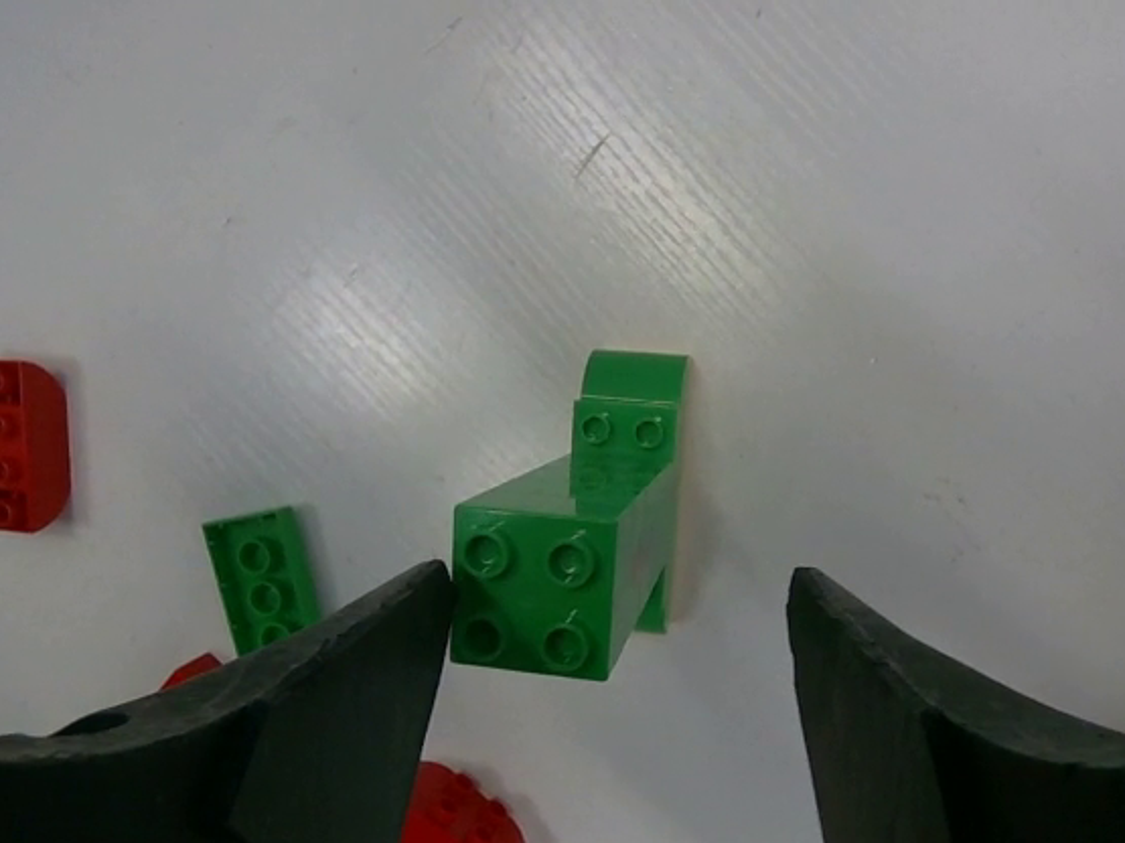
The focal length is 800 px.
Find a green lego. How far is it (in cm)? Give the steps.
Position in the image: (256, 552)
Opposite edges: (219, 590), (309, 566)
Span in the image = sqrt((309 - 219)^2 + (590 - 566)^2) = 93 px
Actual span ≈ 3.4 cm
Distance from the camera = focal length * actual span / span in the image = 800 * 3.4 / 93 = 29.2 cm
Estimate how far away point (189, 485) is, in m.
0.299
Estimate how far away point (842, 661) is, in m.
0.104
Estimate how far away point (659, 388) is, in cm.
25.3
